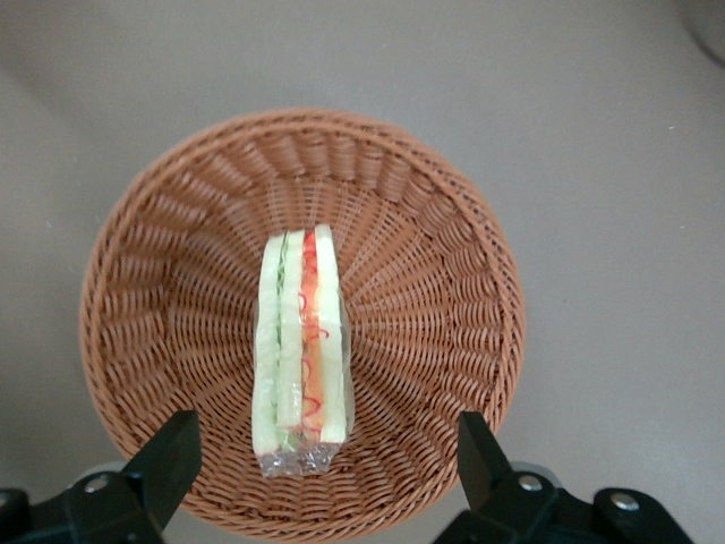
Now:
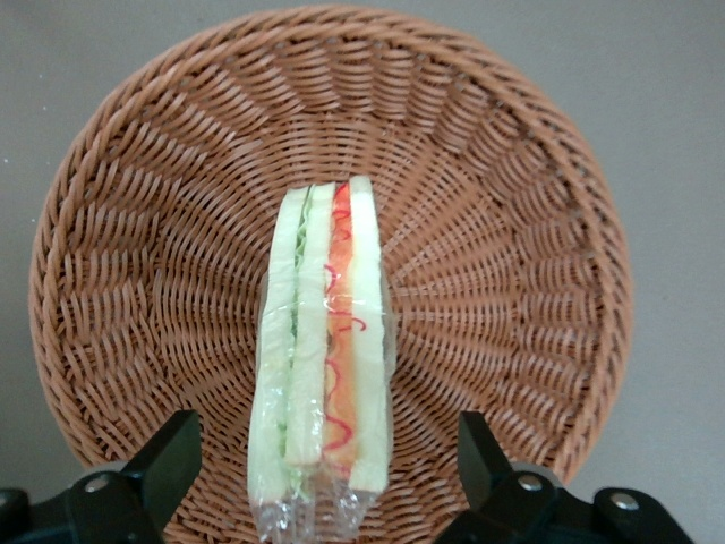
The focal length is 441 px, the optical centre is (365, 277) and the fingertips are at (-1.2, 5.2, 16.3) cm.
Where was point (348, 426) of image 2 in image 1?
[318, 401]
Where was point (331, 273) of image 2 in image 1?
[303, 299]
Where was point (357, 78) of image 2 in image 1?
[316, 155]
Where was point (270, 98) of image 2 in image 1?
[253, 170]
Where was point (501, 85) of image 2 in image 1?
[418, 158]
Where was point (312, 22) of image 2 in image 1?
[280, 121]
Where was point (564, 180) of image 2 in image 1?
[468, 222]
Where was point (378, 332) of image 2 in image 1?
[338, 338]
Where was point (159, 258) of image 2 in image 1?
[172, 293]
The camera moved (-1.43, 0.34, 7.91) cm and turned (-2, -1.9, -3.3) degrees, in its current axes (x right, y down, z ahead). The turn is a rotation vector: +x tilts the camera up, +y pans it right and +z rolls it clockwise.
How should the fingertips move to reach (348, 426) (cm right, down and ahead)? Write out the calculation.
Same point in image 1: (318, 401)
Lens distortion: small
With the camera's turn undone = (318, 401) rotated by (2, 1.9, 3.3) degrees = (327, 382)
Parallax in y = 382 - 426 = -44 px
Pixels from centre = 382 - 277 = 105 px
Depth = (focal length · move down - pixels from centre · move ahead) / parallax = (441 · 0.34 - 105 · 7.91) / (-44) = (149.94 - 830.55) / (-44) = -680.61 / (-44) = 15.5 cm
Right of the camera = (x - centre x) · depth / focal length = (348 - 365) · 15.5 / 441 = -0.6 cm
Down from the camera = (y - centre y) · depth / focal length = (426 - 277) · 15.5 / 441 = 5.2 cm
Offset = (right, down, depth) - fingertips = (-0.6, 5.2, 15.5) - (-1.2, 5.2, 16.3) = (0.6, 0.0, -0.8) cm
Would the fingertips close on that exact spot? yes
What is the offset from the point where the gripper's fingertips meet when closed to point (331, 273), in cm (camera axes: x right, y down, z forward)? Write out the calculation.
Same point in image 1: (303, 299)
Lens distortion: small
With the camera's turn undone = (303, 299) rotated by (2, 1.9, 3.3) degrees = (317, 280)
Parallax in x = 317 - 331 = -14 px
Pixels from centre = 317 - 365 = -48 px
Depth = (focal length · move right - pixels from centre · move ahead) / parallax = (441 · (-1.43) - (-48) · 7.91) / (-14) = (-630.63 - (-379.68)) / (-14) = -250.95 / (-14) = 17.9 cm
Right of the camera = (x - centre x) · depth / focal length = (331 - 365) · 17.9 / 441 = -1.4 cm
Down from the camera = (y - centre y) · depth / focal length = (273 - 277) · 17.9 / 441 = -0.2 cm
Offset = (right, down, depth) - fingertips = (-1.4, -0.2, 17.9) - (-1.2, 5.2, 16.3) = (-0.2, -5.4, 1.6) cm
Would the fingertips close on that exact spot? no
